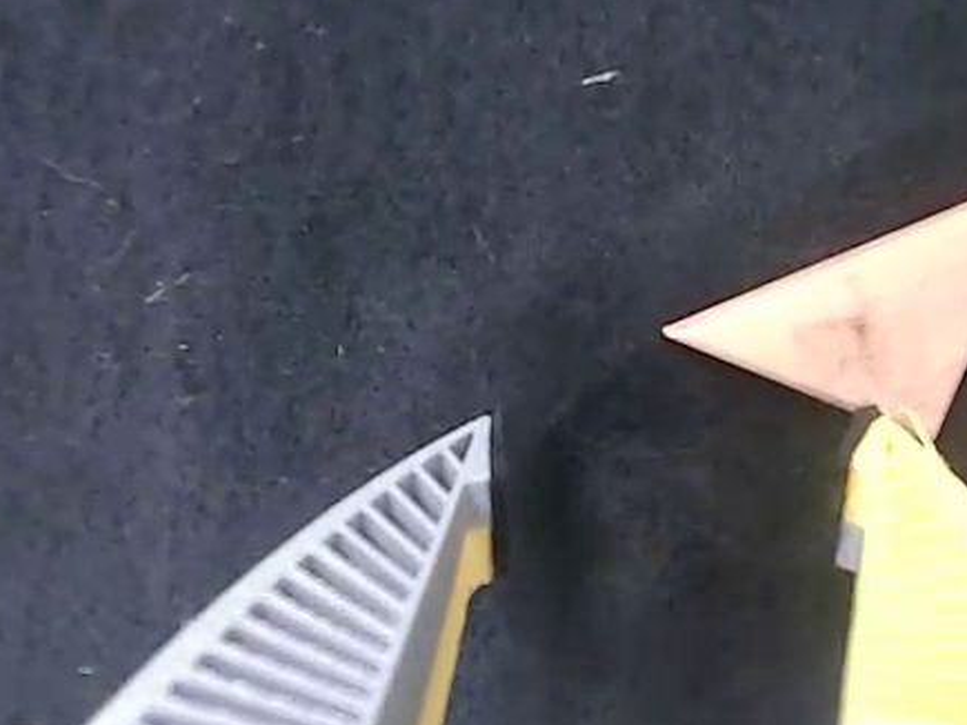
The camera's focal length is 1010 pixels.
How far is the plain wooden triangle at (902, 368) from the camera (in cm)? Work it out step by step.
Real size ≈ 2.5 cm
Opposite edges: (852, 247), (930, 436)
Apparent size = sqrt((930 - 852)^2 + (436 - 247)^2) = 204 px
Depth = focal length * real size / apparent size = 1010 * 2.5 / 204 = 12.4 cm
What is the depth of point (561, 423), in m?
0.128
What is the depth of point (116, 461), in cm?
13.0
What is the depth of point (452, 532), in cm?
10.5
